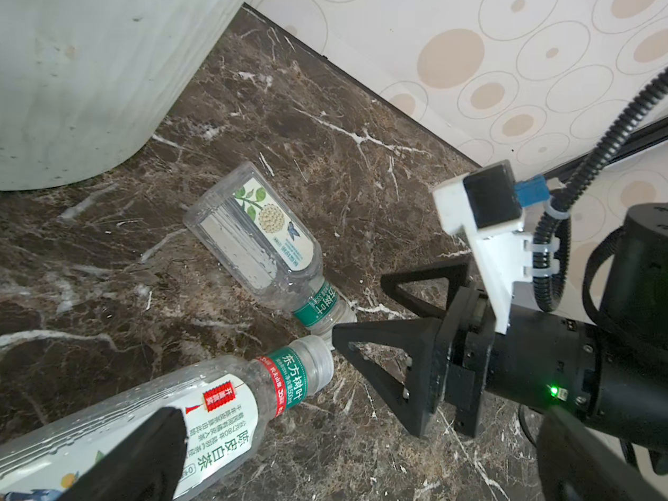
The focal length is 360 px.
How far forward of the tool tip is the green-and-white label located at (x=319, y=305), along the tool axis (centimetres)? Reply in plain English.
Answer: Approx. 17.8 centimeters.
From the fingertips, how far forward (along the gripper axis) is the bottle located at (x=242, y=221) (centimetres)? Reply in plain English.
Answer: The bottle located at (x=242, y=221): 17.6 centimeters.
The green-and-white label located at (x=319, y=305) sideways from the fingers: how far (centimetres)? Reply in plain English.
Answer: Roughly 3.1 centimeters left for the green-and-white label located at (x=319, y=305).
To center the gripper on the bottle located at (x=242, y=221), go left or right? Reply in plain English.
Answer: Going by the photo, left.
